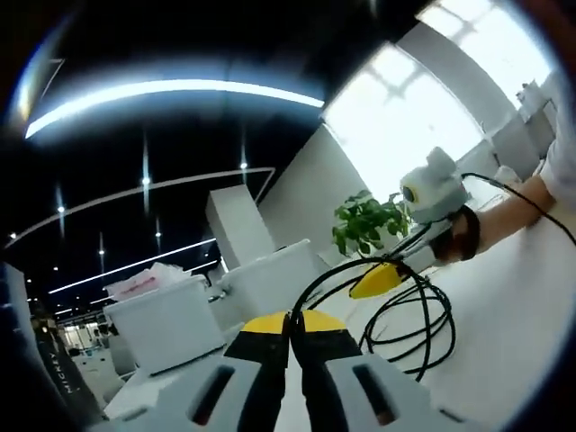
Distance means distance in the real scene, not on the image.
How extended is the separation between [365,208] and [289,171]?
2.98m

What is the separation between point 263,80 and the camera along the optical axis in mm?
1899

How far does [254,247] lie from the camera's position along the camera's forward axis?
2.95 m

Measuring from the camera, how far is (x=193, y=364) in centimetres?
41.2

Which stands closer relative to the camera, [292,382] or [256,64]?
[292,382]

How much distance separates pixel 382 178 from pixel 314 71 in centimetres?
179.9

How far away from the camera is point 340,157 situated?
2771mm

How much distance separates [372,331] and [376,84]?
2905 mm

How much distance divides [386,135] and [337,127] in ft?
2.73

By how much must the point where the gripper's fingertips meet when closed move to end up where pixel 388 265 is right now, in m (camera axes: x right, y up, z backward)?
(0.097, 0.004, -0.048)

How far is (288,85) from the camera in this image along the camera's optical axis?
2126 millimetres

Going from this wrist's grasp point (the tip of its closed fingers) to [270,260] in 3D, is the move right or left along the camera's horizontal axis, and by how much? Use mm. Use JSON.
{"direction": "left", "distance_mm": 90}

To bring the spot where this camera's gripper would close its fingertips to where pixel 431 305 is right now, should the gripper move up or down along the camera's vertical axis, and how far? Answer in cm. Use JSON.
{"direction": "down", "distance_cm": 8.5}

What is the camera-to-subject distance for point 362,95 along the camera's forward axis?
2231 mm

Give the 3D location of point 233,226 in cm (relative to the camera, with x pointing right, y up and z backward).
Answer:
(-98.4, -11.2, -294.8)

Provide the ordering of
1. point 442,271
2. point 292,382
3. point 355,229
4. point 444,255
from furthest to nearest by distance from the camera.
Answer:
point 355,229 > point 442,271 > point 292,382 > point 444,255

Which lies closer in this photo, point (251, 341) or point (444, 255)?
point (251, 341)

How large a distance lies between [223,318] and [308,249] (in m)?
0.59

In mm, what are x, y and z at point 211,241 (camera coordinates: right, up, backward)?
(-2372, -631, -5000)

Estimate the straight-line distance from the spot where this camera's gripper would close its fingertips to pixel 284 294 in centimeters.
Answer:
62.3

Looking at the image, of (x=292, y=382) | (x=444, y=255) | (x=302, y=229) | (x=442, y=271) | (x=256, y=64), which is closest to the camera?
(x=444, y=255)

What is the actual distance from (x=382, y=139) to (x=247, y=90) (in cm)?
182.0

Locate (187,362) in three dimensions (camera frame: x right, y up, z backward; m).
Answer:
(-0.375, -0.500, -0.442)

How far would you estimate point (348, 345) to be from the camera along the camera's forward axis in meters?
0.06

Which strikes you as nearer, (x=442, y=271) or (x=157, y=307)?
(x=442, y=271)

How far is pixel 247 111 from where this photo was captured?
7.420 ft

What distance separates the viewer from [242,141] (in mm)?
2752
